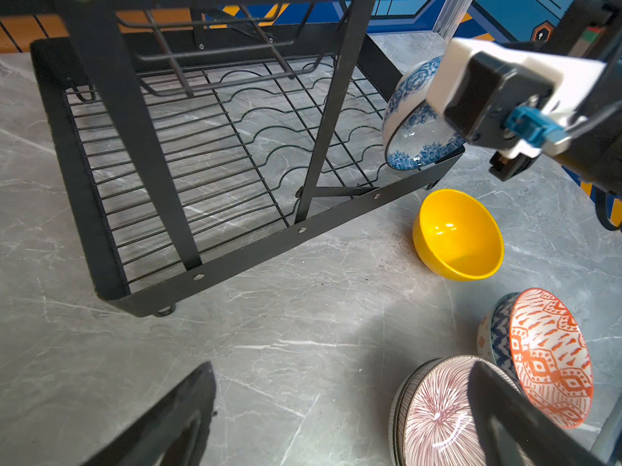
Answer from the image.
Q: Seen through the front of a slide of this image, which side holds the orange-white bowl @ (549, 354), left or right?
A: right
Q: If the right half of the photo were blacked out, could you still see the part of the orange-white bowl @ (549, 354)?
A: no
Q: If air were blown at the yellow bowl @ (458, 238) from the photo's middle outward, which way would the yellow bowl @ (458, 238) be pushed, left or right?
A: right
